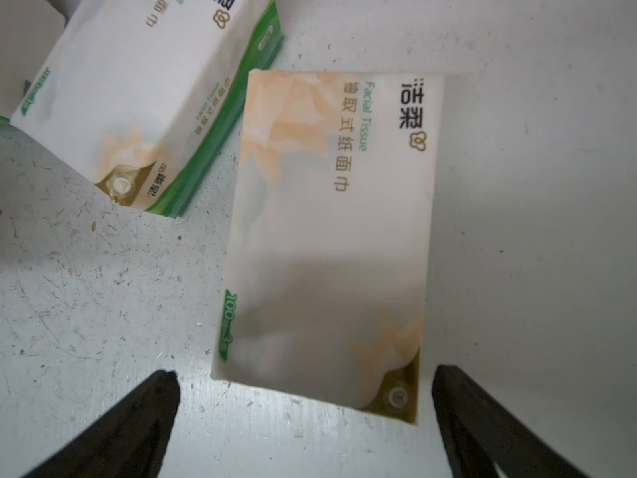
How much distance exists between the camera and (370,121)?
0.120 metres

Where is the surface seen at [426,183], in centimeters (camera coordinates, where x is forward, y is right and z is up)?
(11.5, 4.5, 2.2)

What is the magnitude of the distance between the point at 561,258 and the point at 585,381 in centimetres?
6.1

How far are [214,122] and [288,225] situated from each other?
89mm

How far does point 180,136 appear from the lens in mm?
139

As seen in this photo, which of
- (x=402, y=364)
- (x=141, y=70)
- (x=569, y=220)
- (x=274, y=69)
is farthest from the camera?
(x=274, y=69)

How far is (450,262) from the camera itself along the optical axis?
0.165 meters

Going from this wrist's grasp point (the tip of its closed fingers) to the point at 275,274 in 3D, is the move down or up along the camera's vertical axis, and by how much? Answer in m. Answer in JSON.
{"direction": "up", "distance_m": 0.035}

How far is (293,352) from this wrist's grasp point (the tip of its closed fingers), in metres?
0.017

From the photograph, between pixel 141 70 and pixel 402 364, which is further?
pixel 141 70

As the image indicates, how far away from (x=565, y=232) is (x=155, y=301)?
256 mm

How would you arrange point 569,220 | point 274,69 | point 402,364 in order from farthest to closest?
point 274,69 > point 569,220 > point 402,364

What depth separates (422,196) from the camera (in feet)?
0.377

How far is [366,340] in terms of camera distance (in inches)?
4.31

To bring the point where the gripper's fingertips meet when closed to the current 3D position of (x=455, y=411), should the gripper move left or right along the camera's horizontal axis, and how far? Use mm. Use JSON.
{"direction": "right", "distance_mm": 47}

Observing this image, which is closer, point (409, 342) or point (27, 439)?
point (409, 342)

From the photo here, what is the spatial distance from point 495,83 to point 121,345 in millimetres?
292

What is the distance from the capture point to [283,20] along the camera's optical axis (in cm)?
19.0

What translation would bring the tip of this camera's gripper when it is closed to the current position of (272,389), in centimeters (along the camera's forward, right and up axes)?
(1.5, -1.3, -0.9)

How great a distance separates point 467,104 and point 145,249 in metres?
0.232

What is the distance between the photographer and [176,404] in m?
0.097

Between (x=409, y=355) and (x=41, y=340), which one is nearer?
(x=409, y=355)

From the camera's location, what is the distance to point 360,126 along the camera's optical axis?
0.120 meters

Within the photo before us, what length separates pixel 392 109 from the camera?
0.119m

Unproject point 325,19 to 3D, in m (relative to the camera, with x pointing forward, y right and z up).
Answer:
(0.188, 0.004, 0.145)

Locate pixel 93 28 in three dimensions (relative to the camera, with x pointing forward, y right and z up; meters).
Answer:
(0.138, -0.125, 0.109)
